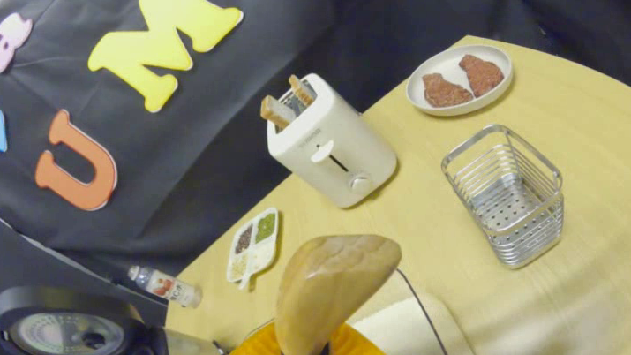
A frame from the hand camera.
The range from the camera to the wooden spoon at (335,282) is 7.7 cm.
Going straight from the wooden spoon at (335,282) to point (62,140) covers 90.6 cm.
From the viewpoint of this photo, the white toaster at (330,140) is 35.9 cm away.
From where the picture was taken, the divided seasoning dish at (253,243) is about 56.4 cm away.
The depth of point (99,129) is 60.2 cm.
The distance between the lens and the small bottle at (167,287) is 52.7 cm.
